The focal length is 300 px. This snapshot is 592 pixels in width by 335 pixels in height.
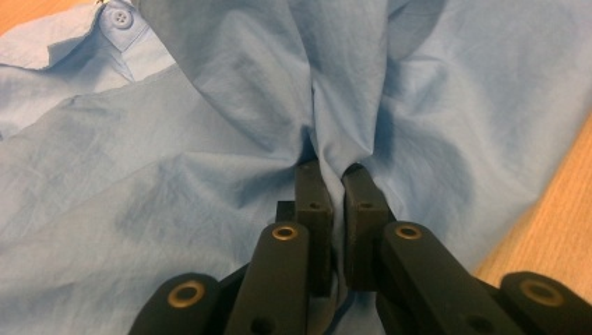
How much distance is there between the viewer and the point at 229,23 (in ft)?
0.343

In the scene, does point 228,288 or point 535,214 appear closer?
point 228,288

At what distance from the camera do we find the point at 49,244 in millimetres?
115

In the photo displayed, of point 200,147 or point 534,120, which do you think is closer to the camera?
point 534,120

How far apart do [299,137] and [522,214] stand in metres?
0.074

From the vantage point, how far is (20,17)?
0.226 metres

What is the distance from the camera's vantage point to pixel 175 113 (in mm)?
160

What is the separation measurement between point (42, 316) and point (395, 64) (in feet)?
0.547

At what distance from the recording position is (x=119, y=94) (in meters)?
0.174

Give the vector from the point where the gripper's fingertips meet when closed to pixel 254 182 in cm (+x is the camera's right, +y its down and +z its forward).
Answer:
(-2.6, -0.1, 0.0)

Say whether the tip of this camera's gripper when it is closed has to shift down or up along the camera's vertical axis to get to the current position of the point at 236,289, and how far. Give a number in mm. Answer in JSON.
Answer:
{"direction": "down", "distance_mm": 20}

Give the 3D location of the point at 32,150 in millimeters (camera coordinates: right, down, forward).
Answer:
(-141, -9, 161)

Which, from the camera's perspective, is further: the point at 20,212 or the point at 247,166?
the point at 20,212

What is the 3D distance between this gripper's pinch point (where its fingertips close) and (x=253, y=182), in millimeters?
26

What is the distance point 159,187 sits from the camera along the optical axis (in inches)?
4.84

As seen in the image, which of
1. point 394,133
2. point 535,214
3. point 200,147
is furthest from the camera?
point 200,147

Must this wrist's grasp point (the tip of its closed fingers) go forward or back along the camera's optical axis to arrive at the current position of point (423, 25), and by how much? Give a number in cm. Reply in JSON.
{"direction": "forward", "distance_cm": 3.4}

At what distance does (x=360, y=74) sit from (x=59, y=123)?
0.168 m

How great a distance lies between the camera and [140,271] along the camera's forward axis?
0.101 metres

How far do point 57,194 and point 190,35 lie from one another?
0.335 feet

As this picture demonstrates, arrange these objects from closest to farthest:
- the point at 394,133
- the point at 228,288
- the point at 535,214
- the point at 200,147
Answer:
1. the point at 228,288
2. the point at 535,214
3. the point at 394,133
4. the point at 200,147

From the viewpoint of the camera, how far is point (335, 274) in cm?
8.5

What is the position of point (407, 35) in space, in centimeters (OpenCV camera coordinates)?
(5.4, -6.3, 14.4)

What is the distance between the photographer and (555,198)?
93 millimetres

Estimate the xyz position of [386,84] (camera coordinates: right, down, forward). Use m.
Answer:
(0.040, -0.036, 0.131)

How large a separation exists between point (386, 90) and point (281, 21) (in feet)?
0.179
